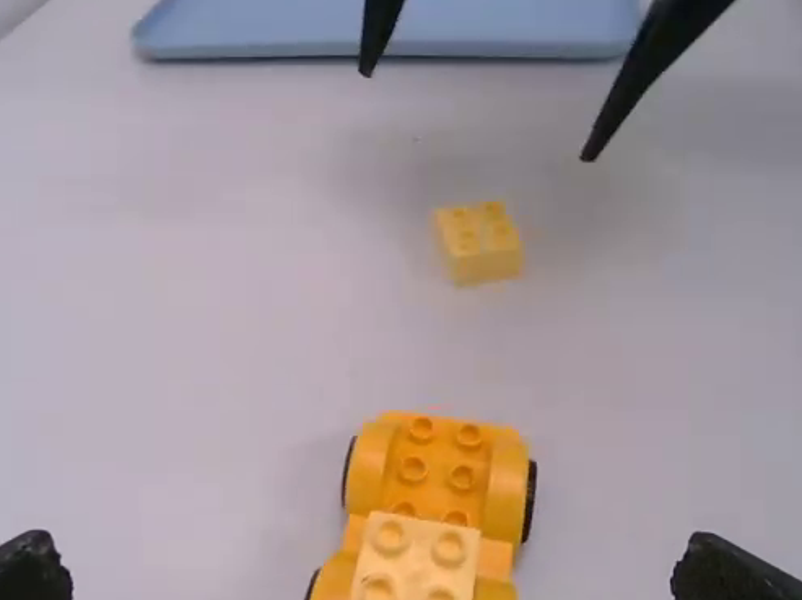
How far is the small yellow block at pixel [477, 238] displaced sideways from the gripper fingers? right 2.0 inches
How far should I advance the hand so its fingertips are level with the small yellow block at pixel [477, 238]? approximately 8.1 inches
